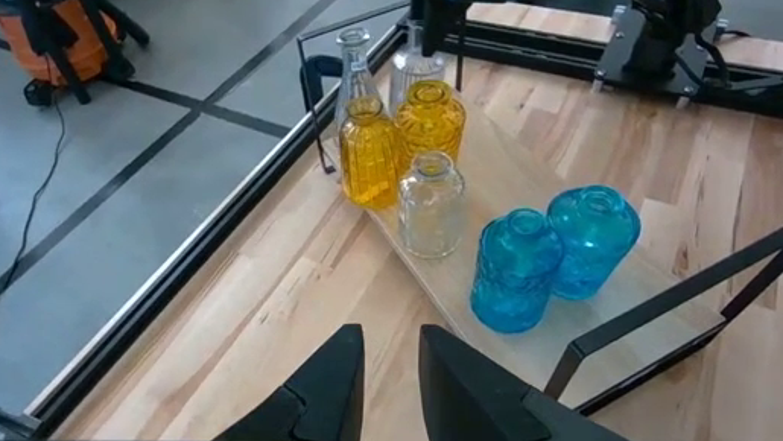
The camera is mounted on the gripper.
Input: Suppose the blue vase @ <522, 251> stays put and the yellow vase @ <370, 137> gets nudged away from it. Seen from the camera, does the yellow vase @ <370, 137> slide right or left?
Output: left
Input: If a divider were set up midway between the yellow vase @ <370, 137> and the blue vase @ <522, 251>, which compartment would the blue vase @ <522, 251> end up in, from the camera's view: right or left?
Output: right
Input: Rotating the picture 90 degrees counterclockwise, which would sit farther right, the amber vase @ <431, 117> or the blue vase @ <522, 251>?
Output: the blue vase
